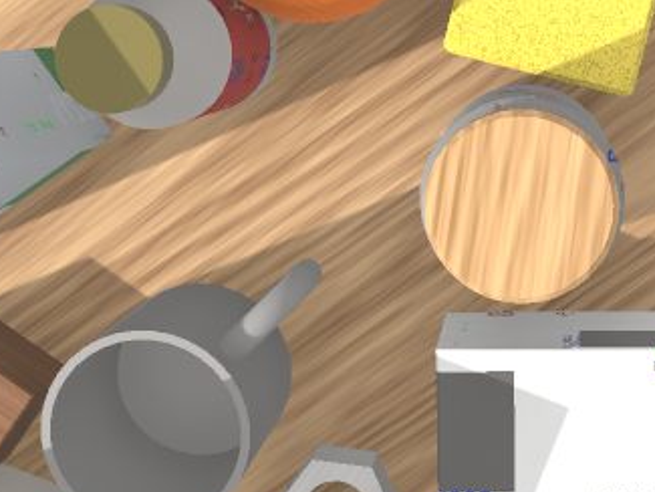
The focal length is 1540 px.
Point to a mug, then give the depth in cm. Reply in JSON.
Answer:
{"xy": [168, 406], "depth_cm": 59.4}

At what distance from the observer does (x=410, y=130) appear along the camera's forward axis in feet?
1.868

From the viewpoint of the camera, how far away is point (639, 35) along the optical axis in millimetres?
523

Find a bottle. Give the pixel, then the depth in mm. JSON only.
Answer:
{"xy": [166, 53], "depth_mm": 437}

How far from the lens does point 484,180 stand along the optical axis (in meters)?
0.462

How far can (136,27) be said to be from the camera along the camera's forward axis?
432 mm

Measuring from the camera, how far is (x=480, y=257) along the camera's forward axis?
0.466m

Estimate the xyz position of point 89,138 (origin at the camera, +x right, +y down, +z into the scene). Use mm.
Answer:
(-83, -38, 556)

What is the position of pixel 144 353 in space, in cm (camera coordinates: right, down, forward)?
(-6.8, 4.0, 59.2)

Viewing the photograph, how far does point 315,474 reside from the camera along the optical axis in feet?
1.880

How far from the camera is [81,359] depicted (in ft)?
1.674

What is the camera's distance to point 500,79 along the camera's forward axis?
56.2 cm
